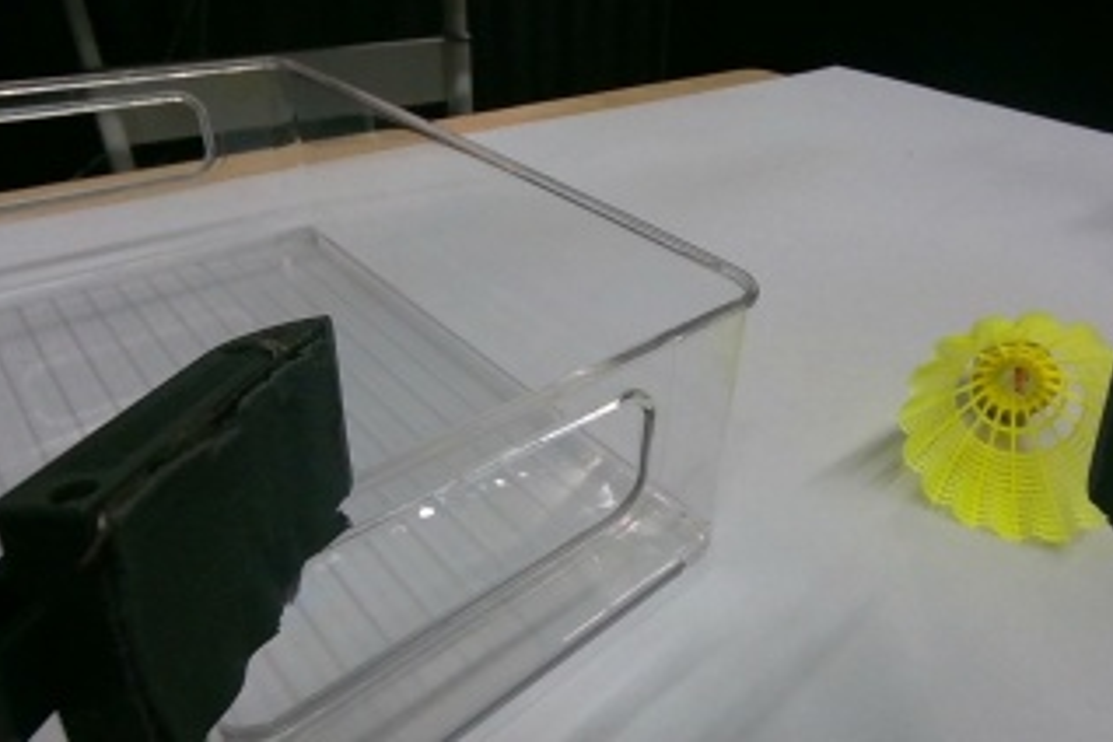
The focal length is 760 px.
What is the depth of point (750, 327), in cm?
30.0
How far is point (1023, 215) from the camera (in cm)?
42.9
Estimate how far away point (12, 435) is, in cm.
21.4
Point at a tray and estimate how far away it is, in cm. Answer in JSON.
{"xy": [526, 327], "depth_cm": 23.9}
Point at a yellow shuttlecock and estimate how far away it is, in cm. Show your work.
Pixel: (999, 414)
Edges: (998, 534), (1012, 321)
Span in pixels = sqrt((1012 - 998)^2 + (534 - 321)^2) = 213 px
Real span: about 6.1 cm
Distance = focal length * real span / span in pixels = 760 * 6.1 / 213 = 21.8 cm
